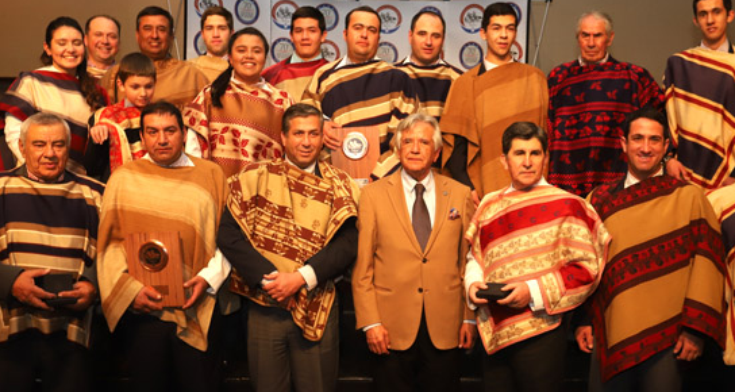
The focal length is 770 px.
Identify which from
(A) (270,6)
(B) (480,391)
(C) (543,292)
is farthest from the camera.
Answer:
(A) (270,6)

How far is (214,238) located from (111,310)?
46 centimetres

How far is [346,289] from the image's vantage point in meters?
3.86

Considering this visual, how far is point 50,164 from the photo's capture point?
10.1 feet

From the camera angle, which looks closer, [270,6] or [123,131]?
[123,131]

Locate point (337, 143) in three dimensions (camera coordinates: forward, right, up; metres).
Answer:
(3.70, -0.14, 0.25)

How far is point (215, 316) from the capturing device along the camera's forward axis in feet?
10.2

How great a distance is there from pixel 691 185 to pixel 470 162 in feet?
3.63

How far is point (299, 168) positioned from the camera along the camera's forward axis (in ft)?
10.2

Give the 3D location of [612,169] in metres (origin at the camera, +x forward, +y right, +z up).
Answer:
(3.70, 1.20, 0.13)

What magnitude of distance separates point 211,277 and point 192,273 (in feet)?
0.29

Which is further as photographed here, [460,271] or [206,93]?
[206,93]

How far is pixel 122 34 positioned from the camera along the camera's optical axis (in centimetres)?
615

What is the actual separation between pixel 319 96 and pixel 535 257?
160cm

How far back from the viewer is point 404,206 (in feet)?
10.0

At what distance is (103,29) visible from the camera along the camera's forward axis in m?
4.40

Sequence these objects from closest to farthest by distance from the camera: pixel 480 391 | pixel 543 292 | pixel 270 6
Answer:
pixel 543 292
pixel 480 391
pixel 270 6

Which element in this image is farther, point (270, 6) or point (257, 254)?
point (270, 6)

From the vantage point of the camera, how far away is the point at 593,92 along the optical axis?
373 centimetres

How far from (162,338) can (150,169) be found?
665 millimetres

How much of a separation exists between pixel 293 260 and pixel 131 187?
700 millimetres

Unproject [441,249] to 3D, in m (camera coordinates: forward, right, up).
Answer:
(3.00, 0.29, -0.21)

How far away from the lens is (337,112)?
3.85 meters
